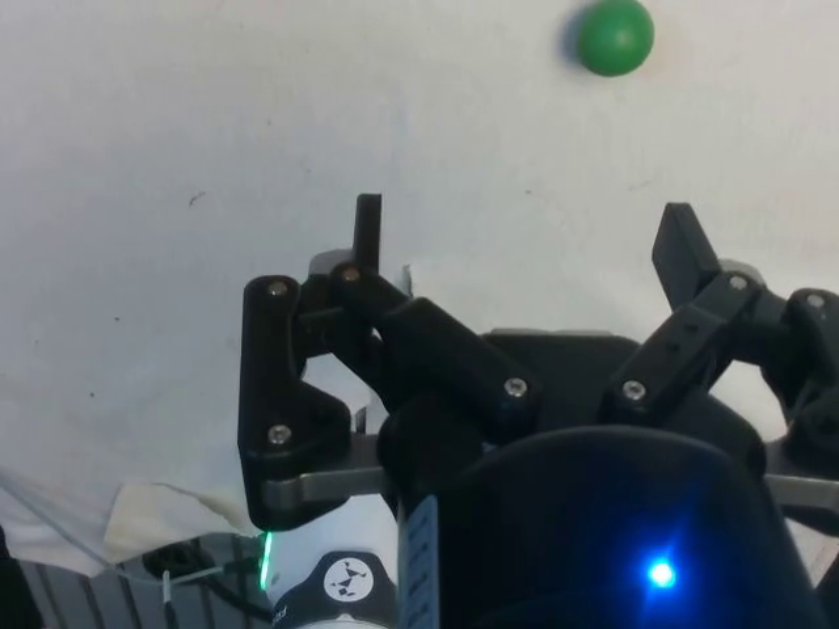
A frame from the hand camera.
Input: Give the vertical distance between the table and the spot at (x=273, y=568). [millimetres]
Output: 95 millimetres.
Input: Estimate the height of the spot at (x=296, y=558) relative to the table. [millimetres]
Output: 99 millimetres.
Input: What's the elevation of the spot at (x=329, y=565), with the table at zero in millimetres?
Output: 114 millimetres.
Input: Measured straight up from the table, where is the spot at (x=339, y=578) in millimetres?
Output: 126 millimetres.
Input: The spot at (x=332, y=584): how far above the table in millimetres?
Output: 131 millimetres.
